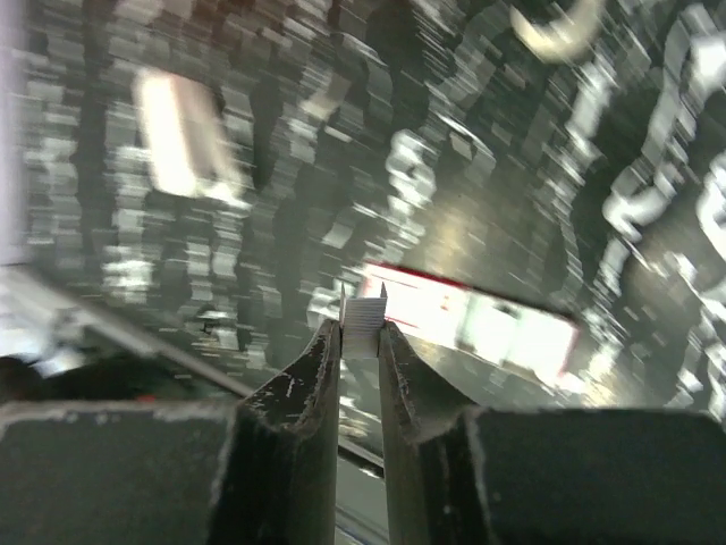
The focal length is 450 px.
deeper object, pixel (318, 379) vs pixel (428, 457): pixel (318, 379)
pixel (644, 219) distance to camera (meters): 0.225
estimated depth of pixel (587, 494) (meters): 0.030
